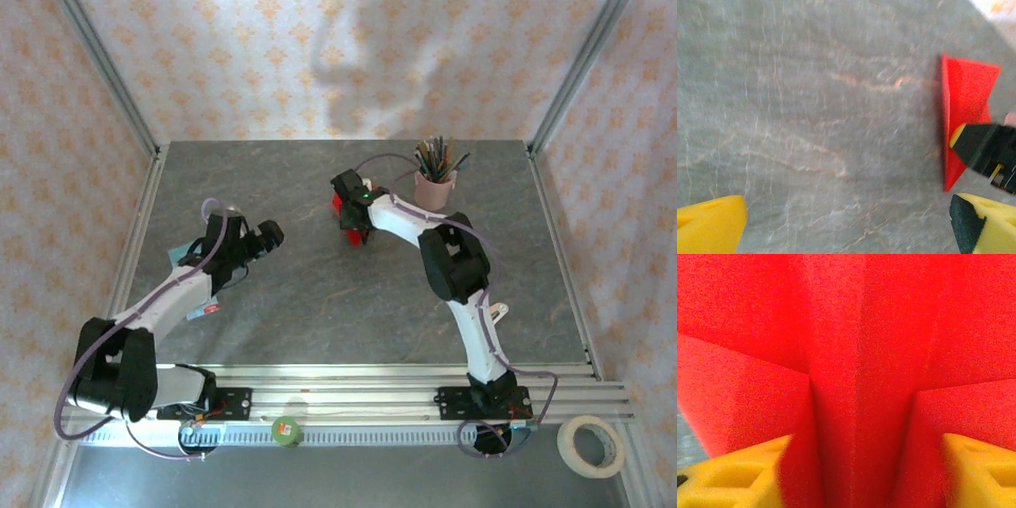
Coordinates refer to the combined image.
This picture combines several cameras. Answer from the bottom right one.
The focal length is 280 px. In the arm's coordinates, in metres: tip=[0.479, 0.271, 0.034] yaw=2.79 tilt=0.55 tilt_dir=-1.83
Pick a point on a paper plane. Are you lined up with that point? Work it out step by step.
Paper plane: at (871, 302)
Where the gripper would land: (876, 443)
Offset right in the picture ≈ -0.001 m
Offset up in the picture ≈ 0.049 m
Picture right, in the arm's axes = (cos(yaw), sin(yaw)) = (cos(2.79), sin(2.79)) = (-0.939, 0.344)
Picture up, in the arm's axes = (-sin(yaw), cos(yaw)) = (-0.344, -0.939)
Move = offset right * picture right + offset up * picture up = -0.001 * (-0.939, 0.344) + 0.049 * (-0.344, -0.939) = (-0.016, -0.046) m
Target = tip + move = (0.479, 0.271) + (-0.016, -0.046) = (0.463, 0.225) m
Distance to move = sqrt((-0.016)^2 + (-0.046)^2) = 0.049 m
Lined up (within 0.02 m)? 0.049 >= 0.02, so no
